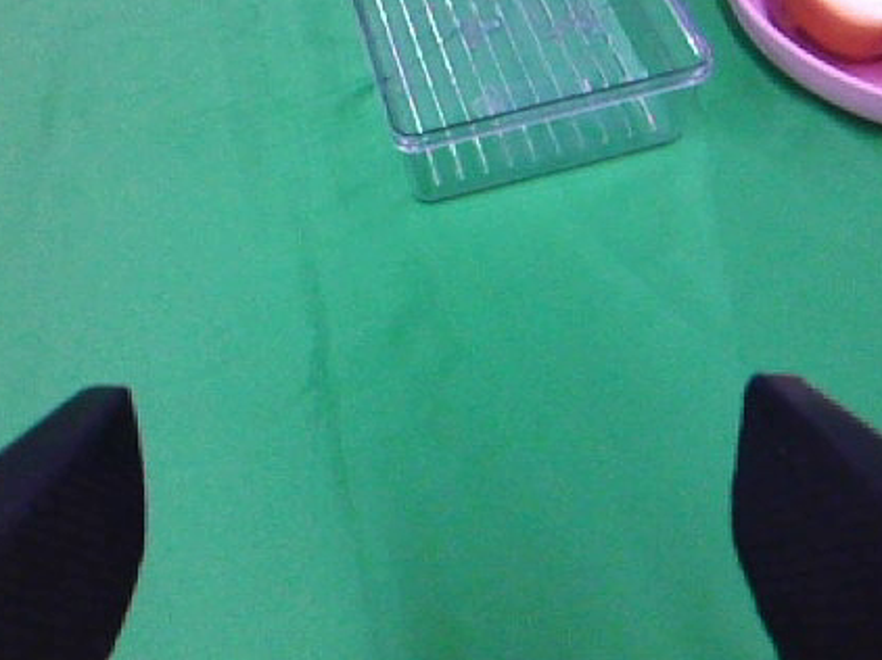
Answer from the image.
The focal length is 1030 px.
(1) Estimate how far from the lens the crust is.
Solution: approx. 44.5cm
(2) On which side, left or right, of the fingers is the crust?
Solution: right
